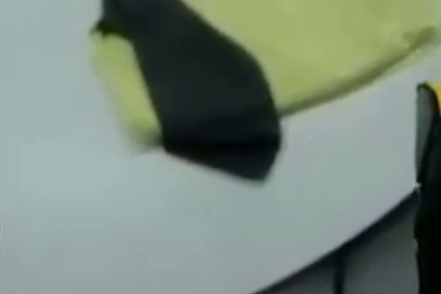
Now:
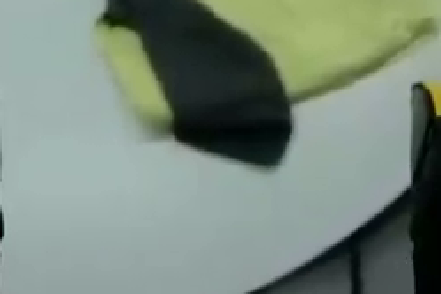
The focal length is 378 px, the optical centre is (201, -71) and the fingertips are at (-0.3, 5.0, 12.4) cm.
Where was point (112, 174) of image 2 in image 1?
[103, 183]
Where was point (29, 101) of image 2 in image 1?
[25, 109]
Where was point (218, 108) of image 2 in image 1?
[207, 121]
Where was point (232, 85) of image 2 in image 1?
[222, 98]
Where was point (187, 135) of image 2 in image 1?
[176, 148]
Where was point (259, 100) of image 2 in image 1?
[248, 112]
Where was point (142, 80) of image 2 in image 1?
[133, 91]
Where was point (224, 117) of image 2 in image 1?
[212, 130]
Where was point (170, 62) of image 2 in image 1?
[162, 73]
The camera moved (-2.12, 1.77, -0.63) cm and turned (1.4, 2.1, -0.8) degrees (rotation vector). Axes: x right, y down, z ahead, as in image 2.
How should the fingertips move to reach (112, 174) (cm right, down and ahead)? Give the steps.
Same point in image 1: (103, 183)
Lens distortion: too large to triangulate
Depth ≈ 24.4 cm
Right of the camera ≈ -7.0 cm
Down from the camera ≈ 19.1 cm
Offset = (right, down, depth) − fingertips = (-7.0, 19.1, 24.4) − (-0.3, 5.0, 12.4) = (-6.7, 14.1, 12.0) cm
Would the fingertips close on that exact spot? no
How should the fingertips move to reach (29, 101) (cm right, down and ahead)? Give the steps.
Same point in image 1: (25, 109)
Lens distortion: too large to triangulate
Depth ≈ 29.5 cm
Right of the camera ≈ -15.9 cm
Down from the camera ≈ 15.8 cm
Offset = (right, down, depth) − fingertips = (-15.9, 15.8, 29.5) − (-0.3, 5.0, 12.4) = (-15.6, 10.8, 17.1) cm
Would the fingertips close on that exact spot? no
